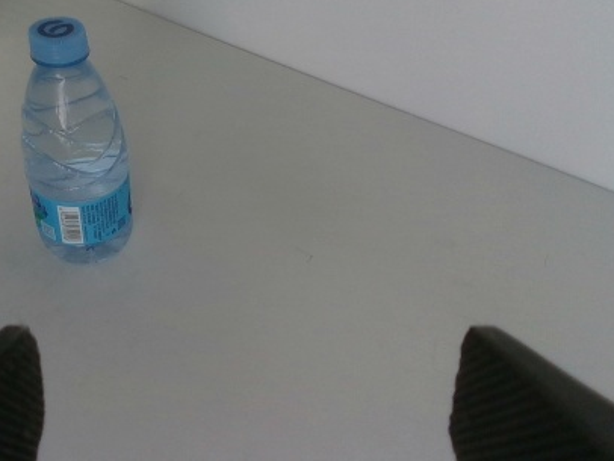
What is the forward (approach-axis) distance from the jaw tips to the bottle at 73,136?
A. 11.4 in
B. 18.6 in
A.
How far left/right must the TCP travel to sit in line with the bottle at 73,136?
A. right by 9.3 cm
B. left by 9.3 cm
B.
